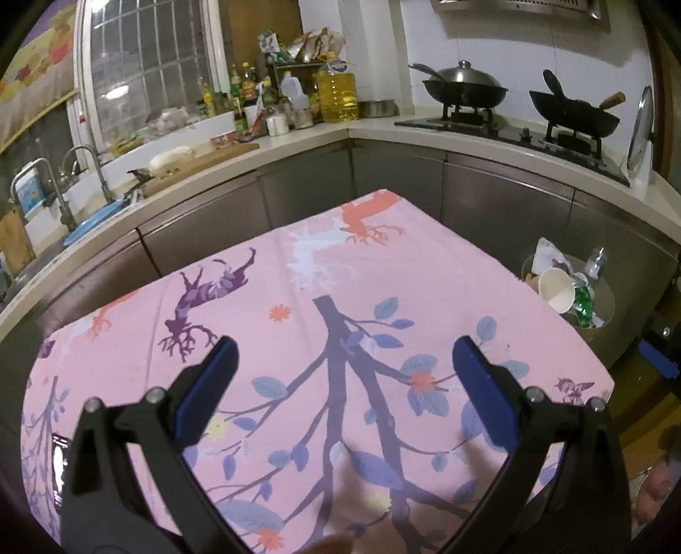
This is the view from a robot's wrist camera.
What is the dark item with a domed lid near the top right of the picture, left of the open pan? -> A covered wok
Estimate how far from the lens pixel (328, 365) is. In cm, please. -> 27.7 cm
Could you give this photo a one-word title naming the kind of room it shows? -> Kitchen
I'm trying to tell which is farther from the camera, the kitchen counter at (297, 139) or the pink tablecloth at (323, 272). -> The kitchen counter
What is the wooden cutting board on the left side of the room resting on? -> It is resting on the kitchen counter, below the window.
